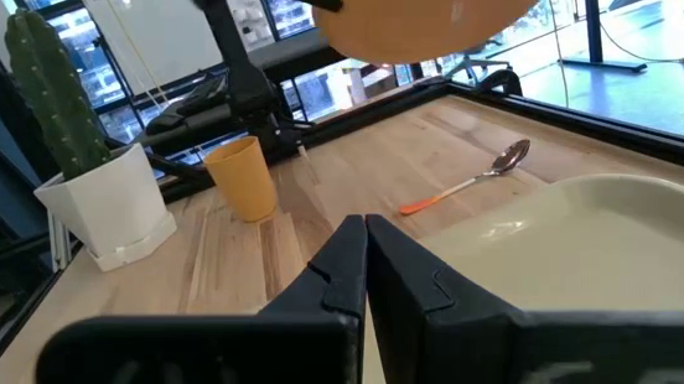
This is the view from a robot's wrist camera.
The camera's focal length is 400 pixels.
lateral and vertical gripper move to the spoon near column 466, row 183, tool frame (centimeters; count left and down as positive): [-14.7, 13.4]
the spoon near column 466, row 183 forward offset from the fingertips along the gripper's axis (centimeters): 33.5
